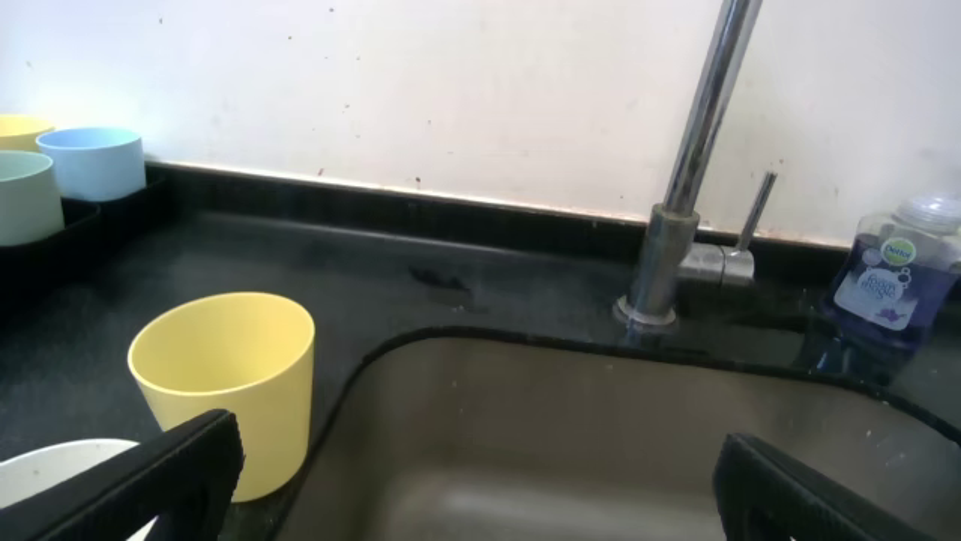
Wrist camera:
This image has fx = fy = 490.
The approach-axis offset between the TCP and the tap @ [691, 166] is 29.2 centimetres.
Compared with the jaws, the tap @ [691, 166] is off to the right.
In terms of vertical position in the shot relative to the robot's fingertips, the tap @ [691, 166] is further up.
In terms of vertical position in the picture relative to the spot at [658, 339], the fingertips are further down.
